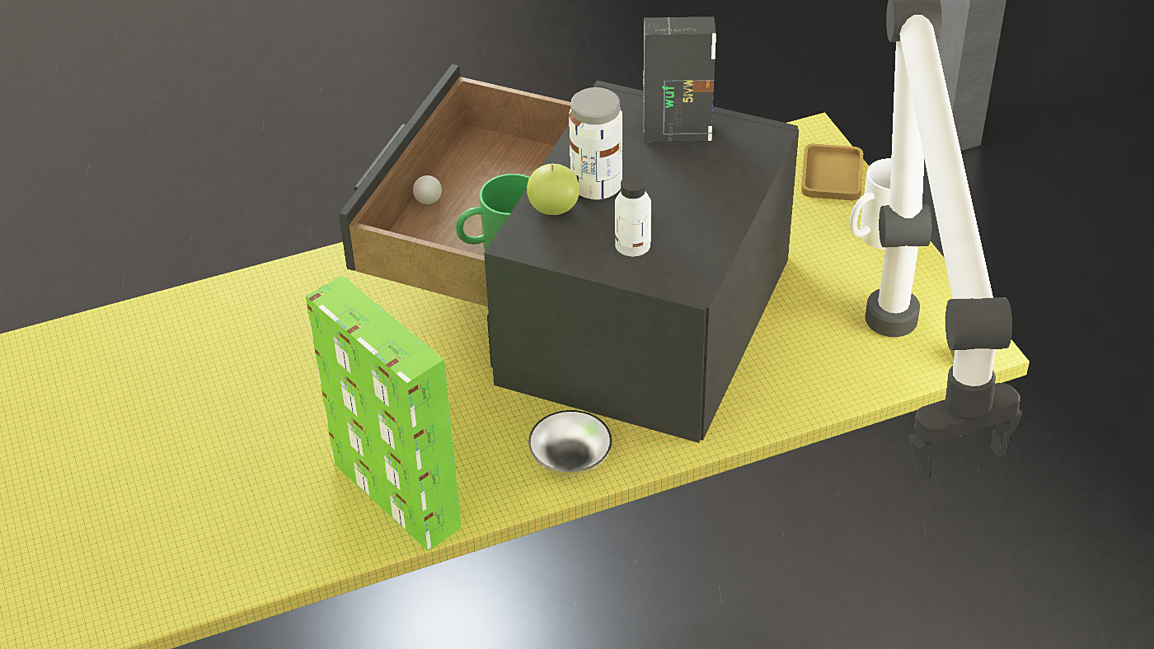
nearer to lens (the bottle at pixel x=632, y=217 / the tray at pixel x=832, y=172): bottle
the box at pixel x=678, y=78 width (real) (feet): 0.3
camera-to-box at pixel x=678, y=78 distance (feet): 7.6
